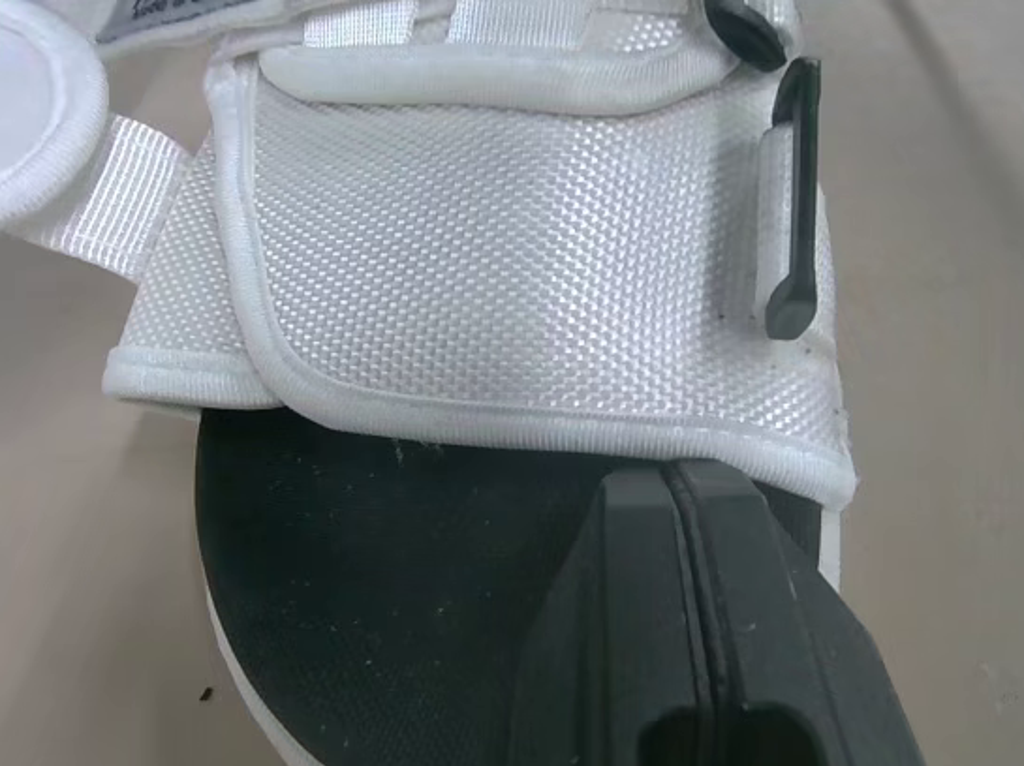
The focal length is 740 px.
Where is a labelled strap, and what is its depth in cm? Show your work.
Pixel: (106, 220)
Edges: (73, 256), (134, 121)
Apparent size = √((134 − 73)² + (256 − 121)²) = 148 px
Actual size ≈ 2.3 cm
Depth = focal length × actual size ÷ apparent size = 740 × 2.3 ÷ 148 = 11.5 cm
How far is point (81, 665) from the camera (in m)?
0.11
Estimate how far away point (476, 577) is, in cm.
10.3
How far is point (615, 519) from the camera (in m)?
0.07
